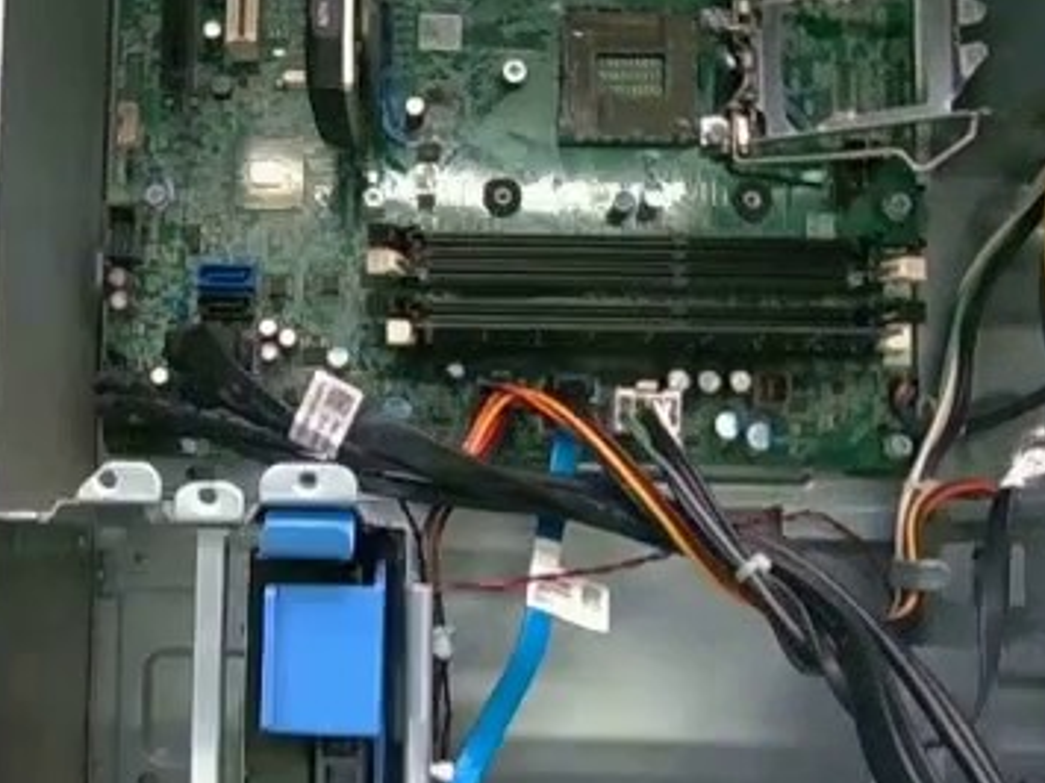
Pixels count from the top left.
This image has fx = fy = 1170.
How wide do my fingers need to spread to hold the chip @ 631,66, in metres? Looks like 0.040 metres.
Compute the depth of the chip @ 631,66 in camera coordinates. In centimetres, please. Maybe 35.3 centimetres.
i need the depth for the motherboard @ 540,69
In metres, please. The camera is 0.354 metres from the motherboard @ 540,69.
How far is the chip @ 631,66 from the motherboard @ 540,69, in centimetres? Approximately 2.8 centimetres.
